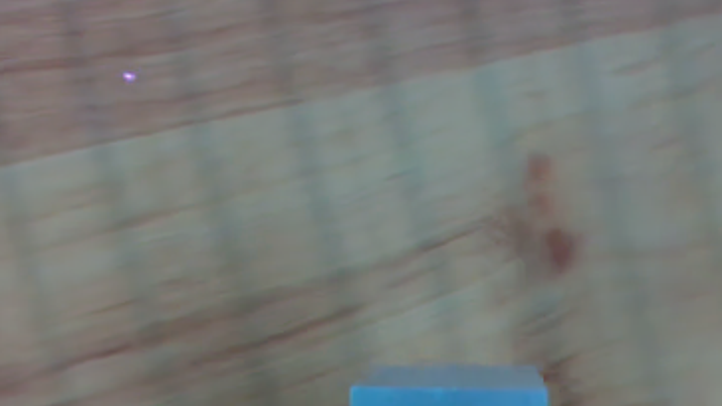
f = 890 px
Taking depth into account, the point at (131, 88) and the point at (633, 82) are 206 mm apart.
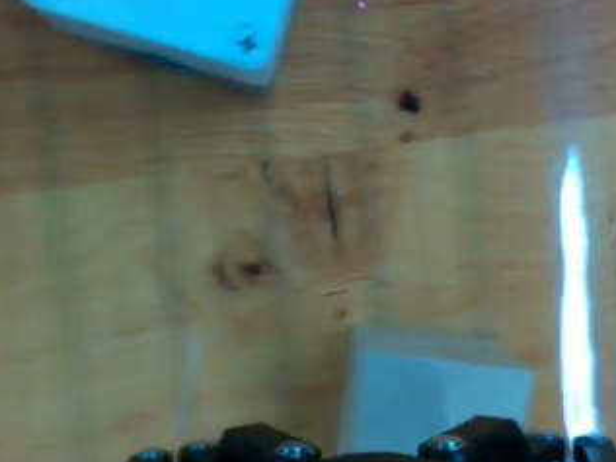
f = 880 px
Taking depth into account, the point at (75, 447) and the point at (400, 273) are 143 mm apart.
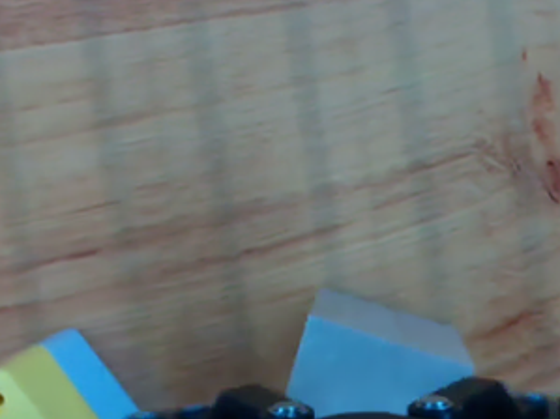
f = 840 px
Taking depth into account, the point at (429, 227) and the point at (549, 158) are 55 mm apart.
